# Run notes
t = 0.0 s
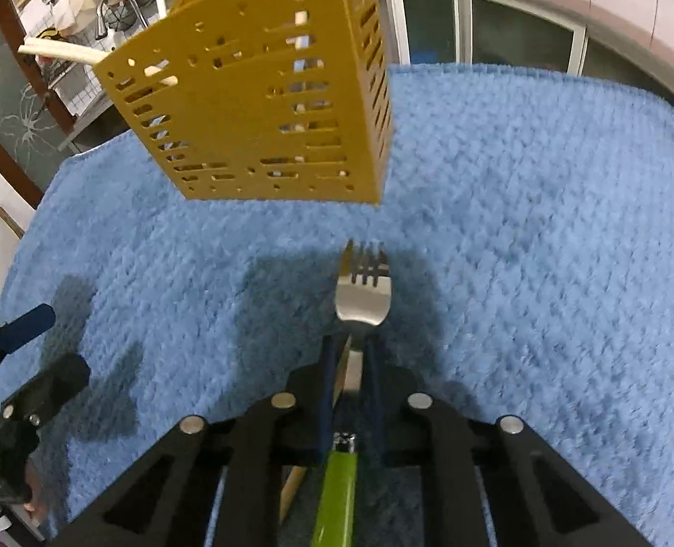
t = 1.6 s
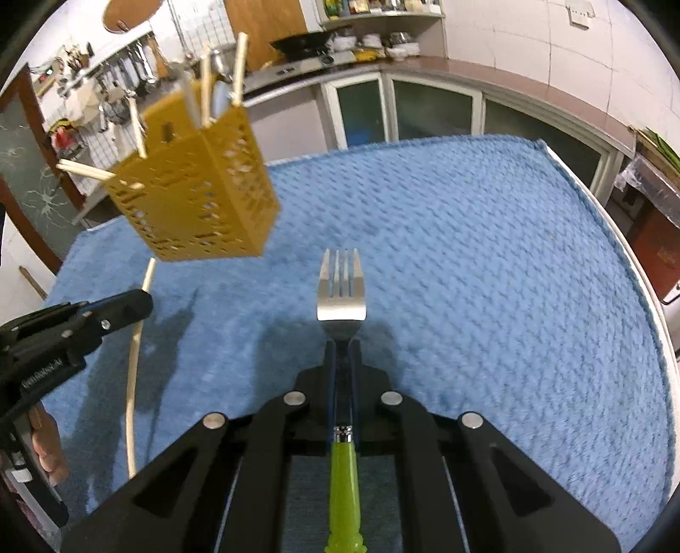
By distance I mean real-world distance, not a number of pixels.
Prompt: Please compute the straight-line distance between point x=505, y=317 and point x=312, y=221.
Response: Approximately 194 millimetres.

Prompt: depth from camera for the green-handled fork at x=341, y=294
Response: Approximately 129 millimetres.

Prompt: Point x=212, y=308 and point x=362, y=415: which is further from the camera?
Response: Point x=212, y=308, I'd say.

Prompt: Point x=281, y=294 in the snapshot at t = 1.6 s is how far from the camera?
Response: About 207 millimetres.

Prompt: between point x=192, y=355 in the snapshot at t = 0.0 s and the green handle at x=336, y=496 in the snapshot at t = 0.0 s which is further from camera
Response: Point x=192, y=355 in the snapshot at t = 0.0 s, it's more distant.

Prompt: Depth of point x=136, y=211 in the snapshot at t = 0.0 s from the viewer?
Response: 223 millimetres from the camera.

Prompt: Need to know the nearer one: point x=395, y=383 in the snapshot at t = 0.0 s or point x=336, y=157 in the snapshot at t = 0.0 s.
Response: I'd say point x=395, y=383 in the snapshot at t = 0.0 s.

